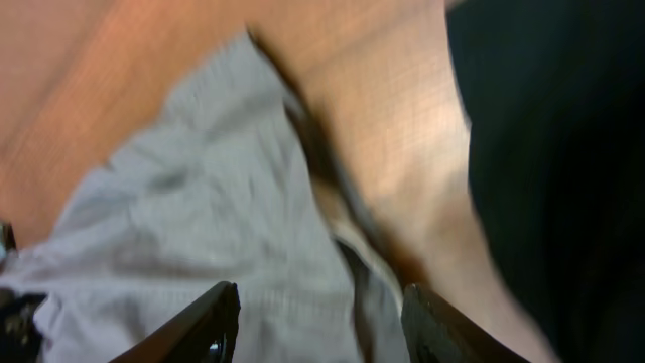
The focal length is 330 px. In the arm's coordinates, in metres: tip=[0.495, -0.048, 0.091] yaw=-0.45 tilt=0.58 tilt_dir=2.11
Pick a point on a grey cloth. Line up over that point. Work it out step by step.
Grey cloth: at (202, 232)
Going straight down, the gripper lands at: (406, 224)
Offset right in the image ≈ -0.139 m
Offset up in the image ≈ -0.020 m
Image right, in the arm's axes = (cos(yaw), sin(yaw)) = (cos(-0.45), sin(-0.45)) = (0.900, -0.435)
Image up, in the arm's axes = (-sin(yaw), cos(yaw)) = (0.435, 0.900)
Move = offset right × image right + offset up × image up = -0.139 × (0.900, -0.435) + (-0.020) × (0.435, 0.900) = (-0.134, 0.042) m
New position = tip + move = (0.495, -0.048) + (-0.134, 0.042) = (0.361, -0.006) m
Distance to move = √((-0.134)² + 0.042²) = 0.140 m
Lined up already (within 0.02 m)? 0.140 ≥ 0.02, so no
